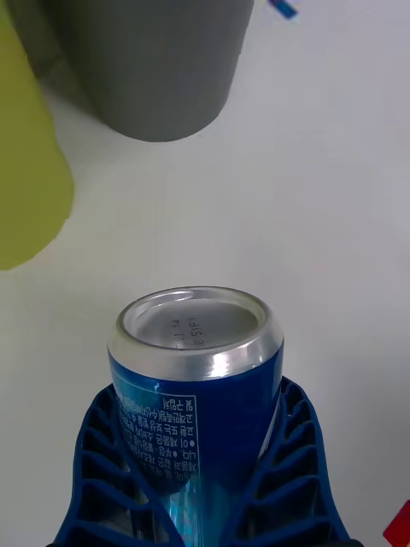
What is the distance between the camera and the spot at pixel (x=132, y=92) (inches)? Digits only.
11.4
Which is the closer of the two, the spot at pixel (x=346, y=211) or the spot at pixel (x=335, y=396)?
spot at pixel (x=335, y=396)
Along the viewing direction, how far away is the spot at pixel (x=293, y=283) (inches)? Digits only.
12.5
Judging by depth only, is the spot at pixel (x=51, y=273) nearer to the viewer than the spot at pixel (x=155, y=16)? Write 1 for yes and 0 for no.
0
